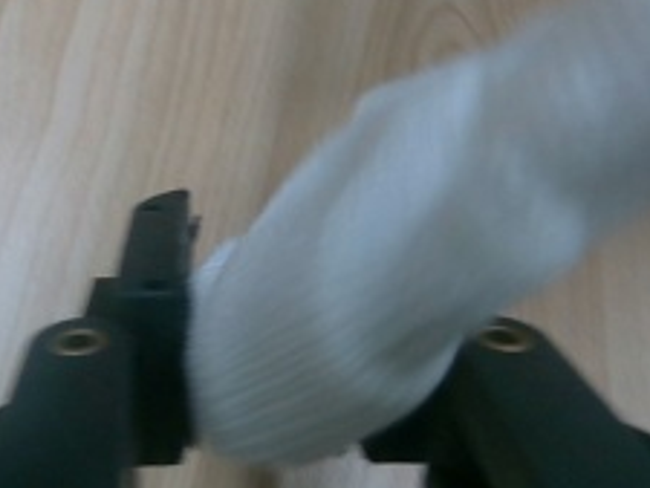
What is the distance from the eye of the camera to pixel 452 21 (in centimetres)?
17.8

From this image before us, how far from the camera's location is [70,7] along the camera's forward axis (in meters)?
0.159

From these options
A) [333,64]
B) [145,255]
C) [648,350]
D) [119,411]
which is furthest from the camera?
[333,64]

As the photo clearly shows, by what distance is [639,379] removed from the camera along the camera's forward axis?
0.461 ft

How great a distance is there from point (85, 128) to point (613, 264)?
0.125 meters

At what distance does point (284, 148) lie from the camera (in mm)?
150

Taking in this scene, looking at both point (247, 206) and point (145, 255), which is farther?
point (247, 206)

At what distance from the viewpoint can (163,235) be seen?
3.77 inches

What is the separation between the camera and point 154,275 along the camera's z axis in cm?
8.5

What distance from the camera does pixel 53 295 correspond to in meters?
0.124

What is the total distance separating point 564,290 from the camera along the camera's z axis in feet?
0.481

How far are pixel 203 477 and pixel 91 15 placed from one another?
4.71 inches

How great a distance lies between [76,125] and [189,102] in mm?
28

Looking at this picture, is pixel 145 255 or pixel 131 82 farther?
pixel 131 82

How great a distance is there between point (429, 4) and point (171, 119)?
0.262ft

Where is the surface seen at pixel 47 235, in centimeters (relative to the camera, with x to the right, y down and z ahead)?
(-6.1, -0.2, 13.0)

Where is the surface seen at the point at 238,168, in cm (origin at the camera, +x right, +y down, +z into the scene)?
(-2.1, -1.7, 14.6)
